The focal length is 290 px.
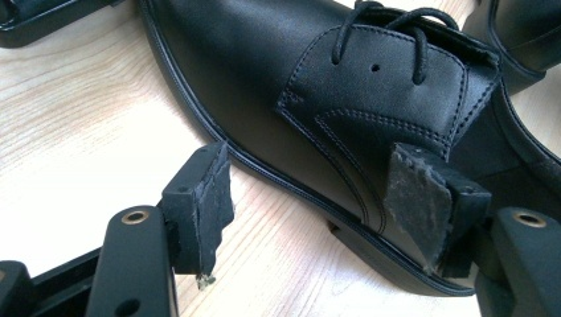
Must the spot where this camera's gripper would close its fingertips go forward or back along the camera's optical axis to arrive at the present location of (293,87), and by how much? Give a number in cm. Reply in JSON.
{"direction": "forward", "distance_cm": 2.0}

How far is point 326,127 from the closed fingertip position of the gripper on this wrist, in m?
0.025

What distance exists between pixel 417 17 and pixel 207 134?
12.1cm

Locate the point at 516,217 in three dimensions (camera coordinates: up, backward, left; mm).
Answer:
(-14, -65, -54)

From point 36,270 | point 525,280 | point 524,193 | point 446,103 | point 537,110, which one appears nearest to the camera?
point 525,280

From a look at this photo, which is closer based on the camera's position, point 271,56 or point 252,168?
point 271,56

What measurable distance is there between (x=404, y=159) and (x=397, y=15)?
6.9 centimetres

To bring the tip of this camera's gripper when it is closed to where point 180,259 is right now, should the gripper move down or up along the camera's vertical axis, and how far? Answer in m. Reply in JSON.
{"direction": "down", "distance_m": 0.025}

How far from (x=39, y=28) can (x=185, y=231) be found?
0.544 ft

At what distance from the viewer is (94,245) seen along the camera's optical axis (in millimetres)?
141

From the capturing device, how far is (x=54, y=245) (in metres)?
0.136

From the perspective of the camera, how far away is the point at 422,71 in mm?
111

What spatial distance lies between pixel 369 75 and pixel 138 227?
10.1 cm

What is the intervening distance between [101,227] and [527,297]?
0.538 ft

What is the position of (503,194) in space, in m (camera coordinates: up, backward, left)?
(-0.021, -0.165, -0.129)

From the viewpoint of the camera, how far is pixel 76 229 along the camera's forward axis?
14.1cm

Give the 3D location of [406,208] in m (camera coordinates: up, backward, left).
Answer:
(-0.016, -0.091, -0.040)

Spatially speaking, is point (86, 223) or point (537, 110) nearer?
point (86, 223)

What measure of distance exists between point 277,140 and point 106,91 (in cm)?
10.5

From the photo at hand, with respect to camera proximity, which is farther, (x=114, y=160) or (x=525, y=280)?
(x=114, y=160)

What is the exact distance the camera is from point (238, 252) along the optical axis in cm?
16.2

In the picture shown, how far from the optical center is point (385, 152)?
11.4cm

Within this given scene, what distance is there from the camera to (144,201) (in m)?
0.154

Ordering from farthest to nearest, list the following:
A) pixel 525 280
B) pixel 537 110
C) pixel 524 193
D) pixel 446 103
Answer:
1. pixel 537 110
2. pixel 524 193
3. pixel 446 103
4. pixel 525 280

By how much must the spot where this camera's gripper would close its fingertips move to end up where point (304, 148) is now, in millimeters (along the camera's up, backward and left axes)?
(7, -27, -2)

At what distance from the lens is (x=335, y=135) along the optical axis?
0.414ft

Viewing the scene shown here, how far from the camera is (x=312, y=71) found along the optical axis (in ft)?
0.418
